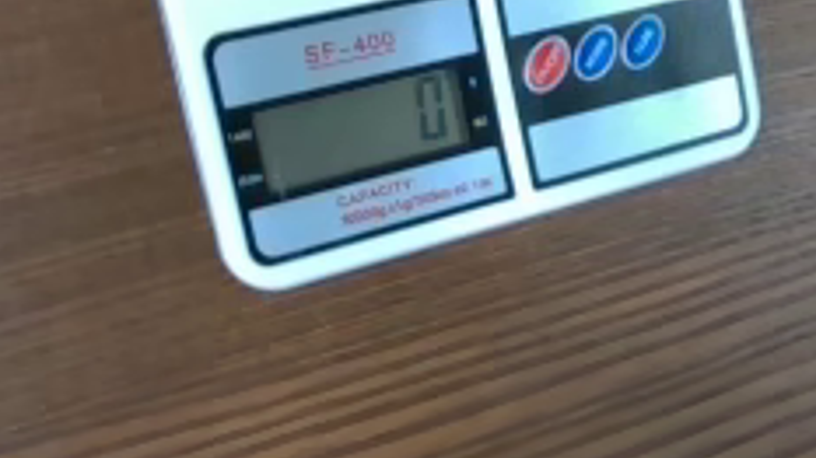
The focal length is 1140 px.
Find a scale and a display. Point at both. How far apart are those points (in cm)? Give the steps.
Scale: at (460, 68), depth ≈ 28.6 cm
Display: at (365, 127), depth ≈ 27.6 cm
Offset in the image plane ≈ 2.7 cm
Depth offset = 28.6 - 27.6 = 1.0 cm
Straight-line distance = √(offset in the image plane² + depth offset²) = √(2.7² + 1.0²) = 2.9 cm
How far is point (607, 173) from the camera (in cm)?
30.3
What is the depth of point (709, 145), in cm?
31.5
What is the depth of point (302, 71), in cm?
26.9
